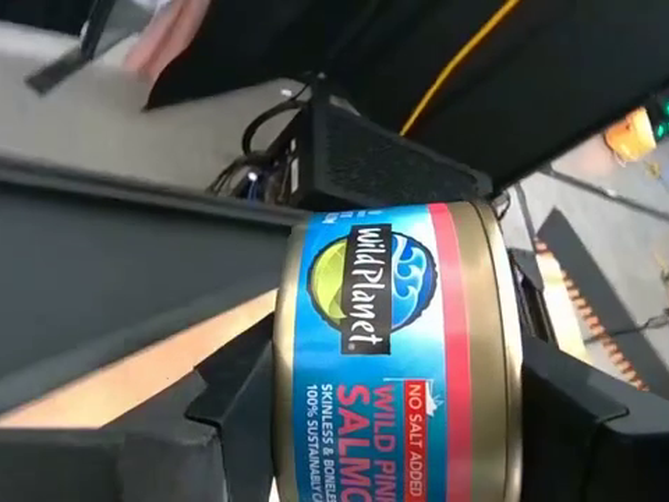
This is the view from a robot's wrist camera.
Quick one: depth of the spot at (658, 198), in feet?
12.3
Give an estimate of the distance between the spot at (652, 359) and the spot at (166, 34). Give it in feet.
8.8
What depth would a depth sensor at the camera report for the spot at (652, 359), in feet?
7.7
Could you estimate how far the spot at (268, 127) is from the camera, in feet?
4.8
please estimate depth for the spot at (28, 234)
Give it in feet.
1.0
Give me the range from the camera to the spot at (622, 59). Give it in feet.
4.5
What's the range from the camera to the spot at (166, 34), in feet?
3.9
